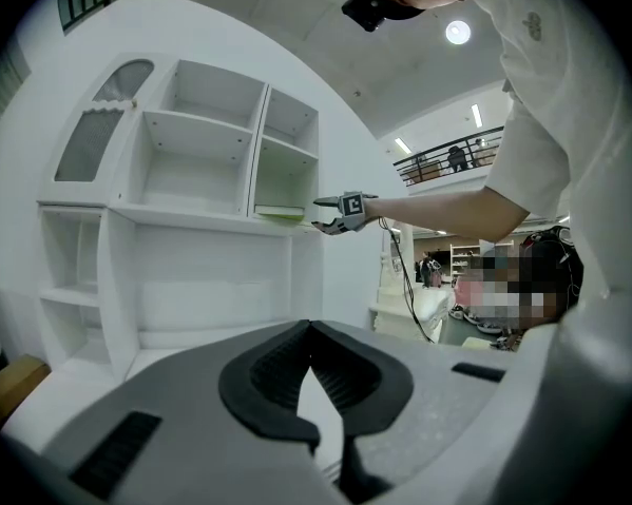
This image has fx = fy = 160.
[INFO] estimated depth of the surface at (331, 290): 94.8 centimeters
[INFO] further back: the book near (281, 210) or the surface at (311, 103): The surface at (311, 103)
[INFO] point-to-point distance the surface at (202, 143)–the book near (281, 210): 41.7 centimeters
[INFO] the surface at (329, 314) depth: 93.0 centimeters
